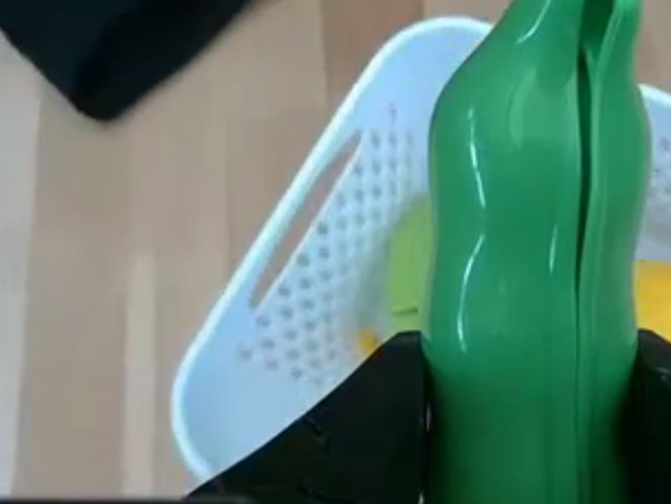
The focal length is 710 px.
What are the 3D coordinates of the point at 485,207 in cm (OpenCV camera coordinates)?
(1.8, -0.5, 8.6)

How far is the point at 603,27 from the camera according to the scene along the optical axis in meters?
0.083

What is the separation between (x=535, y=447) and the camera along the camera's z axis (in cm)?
8.6

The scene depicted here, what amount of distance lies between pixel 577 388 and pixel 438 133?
0.121 feet

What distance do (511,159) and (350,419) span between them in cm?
3.5

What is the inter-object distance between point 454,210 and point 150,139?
269 mm

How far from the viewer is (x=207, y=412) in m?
0.203

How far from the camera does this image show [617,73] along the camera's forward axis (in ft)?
0.274

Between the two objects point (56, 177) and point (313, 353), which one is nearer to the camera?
point (313, 353)

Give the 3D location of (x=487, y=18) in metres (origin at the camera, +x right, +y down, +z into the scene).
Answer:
(0.066, -0.101, 0.301)

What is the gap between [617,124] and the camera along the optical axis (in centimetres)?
8.4

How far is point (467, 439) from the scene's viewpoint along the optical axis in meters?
0.089

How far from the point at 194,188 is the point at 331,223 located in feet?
0.382

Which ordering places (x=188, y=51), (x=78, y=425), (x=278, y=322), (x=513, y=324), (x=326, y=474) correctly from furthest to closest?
(x=188, y=51), (x=78, y=425), (x=278, y=322), (x=513, y=324), (x=326, y=474)

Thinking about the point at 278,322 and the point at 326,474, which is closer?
the point at 326,474

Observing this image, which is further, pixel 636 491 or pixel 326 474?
pixel 636 491

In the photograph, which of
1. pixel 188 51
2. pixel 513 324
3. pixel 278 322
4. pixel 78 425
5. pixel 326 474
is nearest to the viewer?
pixel 326 474

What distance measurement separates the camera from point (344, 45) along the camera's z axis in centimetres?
32.0

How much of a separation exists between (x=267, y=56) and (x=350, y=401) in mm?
274

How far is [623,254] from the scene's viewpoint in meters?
0.086

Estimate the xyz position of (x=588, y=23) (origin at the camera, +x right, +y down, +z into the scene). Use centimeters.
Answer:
(3.1, -2.8, 8.4)

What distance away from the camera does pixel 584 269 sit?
0.084m

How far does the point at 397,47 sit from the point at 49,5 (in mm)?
216
